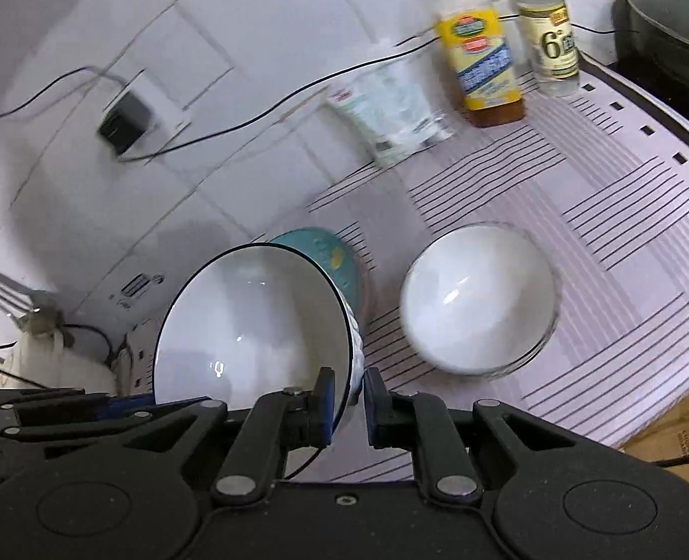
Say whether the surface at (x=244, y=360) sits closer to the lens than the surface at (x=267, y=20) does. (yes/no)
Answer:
Yes.
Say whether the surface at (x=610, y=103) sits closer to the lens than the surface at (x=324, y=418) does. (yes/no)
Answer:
No.
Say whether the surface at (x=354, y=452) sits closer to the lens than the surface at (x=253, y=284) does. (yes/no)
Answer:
No.
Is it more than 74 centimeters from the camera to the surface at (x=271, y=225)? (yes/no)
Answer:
No.
